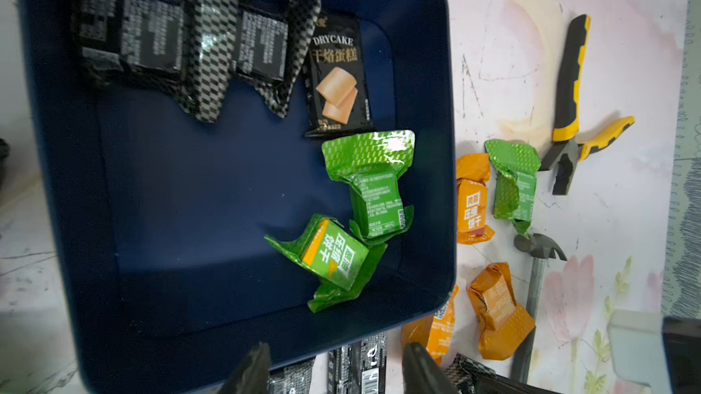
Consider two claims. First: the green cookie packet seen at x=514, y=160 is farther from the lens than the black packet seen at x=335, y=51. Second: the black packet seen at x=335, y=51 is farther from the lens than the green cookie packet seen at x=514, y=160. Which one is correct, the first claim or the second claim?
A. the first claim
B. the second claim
A.
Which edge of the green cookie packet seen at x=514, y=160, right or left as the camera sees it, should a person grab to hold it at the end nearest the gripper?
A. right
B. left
B.
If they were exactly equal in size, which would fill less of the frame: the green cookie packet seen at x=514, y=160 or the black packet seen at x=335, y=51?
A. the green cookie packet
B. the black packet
A.
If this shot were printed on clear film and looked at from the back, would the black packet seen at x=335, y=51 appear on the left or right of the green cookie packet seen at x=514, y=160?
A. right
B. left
A.
